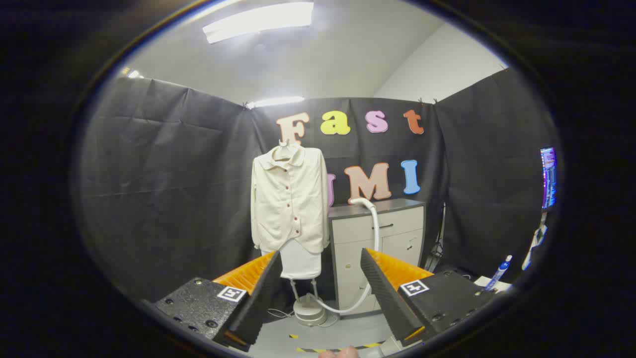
how far away is the white board at x=299, y=261 from the camera in this shot
Use cm.
Answer: About 76.9 cm.
Compare the grey cabinet at x=401, y=228 with pixel x=369, y=72: which one is closer to the camera?
Answer: The grey cabinet at x=401, y=228.
Pixel x=233, y=227 or pixel x=262, y=135: which one is farther away from the camera?
Answer: Pixel x=262, y=135.
How far from the camera would you say pixel x=386, y=250 is? Use cm.
Answer: About 76.5 cm.
Taking depth into account, what's the distance between the white board at x=299, y=261 and pixel x=369, y=72? Use cm.
Answer: About 307.6 cm.
what's the gap in depth from pixel x=267, y=251 to pixel x=397, y=125
Use cm.
Answer: About 43.7 cm.
